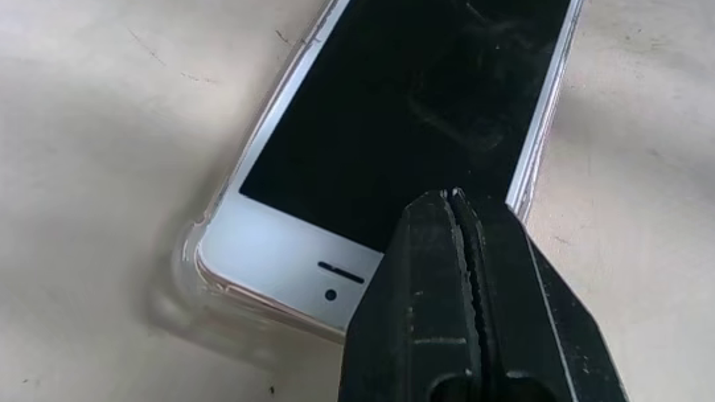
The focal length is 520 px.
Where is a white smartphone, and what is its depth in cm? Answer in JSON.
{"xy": [418, 90], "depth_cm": 12.1}
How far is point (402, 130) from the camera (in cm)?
11.6
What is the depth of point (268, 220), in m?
0.104
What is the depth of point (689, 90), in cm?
13.9
